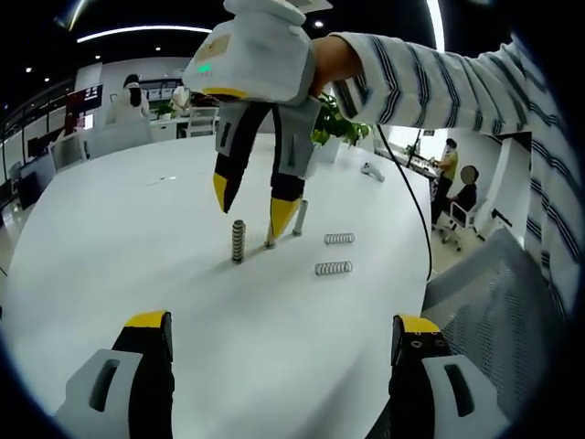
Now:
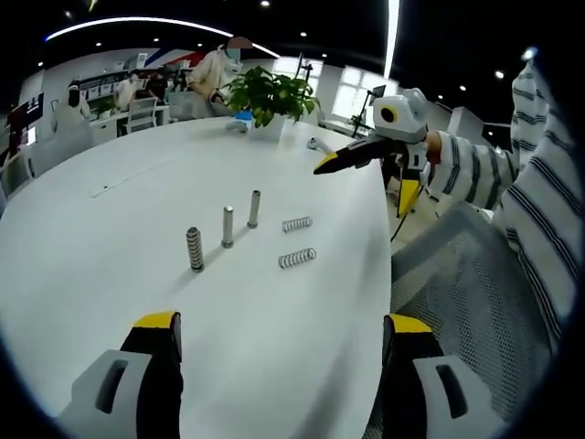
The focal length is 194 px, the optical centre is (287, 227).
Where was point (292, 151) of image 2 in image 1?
[346, 173]
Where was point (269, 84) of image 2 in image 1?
[325, 105]
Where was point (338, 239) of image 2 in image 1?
[377, 258]
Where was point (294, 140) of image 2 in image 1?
[349, 163]
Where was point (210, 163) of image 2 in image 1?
[265, 173]
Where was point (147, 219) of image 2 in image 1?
[198, 211]
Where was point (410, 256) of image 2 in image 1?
[445, 285]
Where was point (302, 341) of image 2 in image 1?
[320, 346]
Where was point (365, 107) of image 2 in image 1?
[419, 136]
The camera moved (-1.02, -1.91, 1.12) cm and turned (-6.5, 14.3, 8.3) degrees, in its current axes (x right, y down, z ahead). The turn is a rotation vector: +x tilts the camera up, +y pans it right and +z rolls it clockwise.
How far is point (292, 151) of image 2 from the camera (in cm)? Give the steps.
In image 1: (346, 173)
Lens distortion: small
Corrected for the turn = (346, 173) rotated by (6.5, -14.3, -8.3) degrees = (287, 146)
Disparity in x = 287 - 292 = -5 px, too small to triangulate
Estimated depth ~ 70.1 cm
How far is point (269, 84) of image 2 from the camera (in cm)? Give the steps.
In image 1: (325, 105)
Lens distortion: too large to triangulate
Estimated depth ~ 57.2 cm
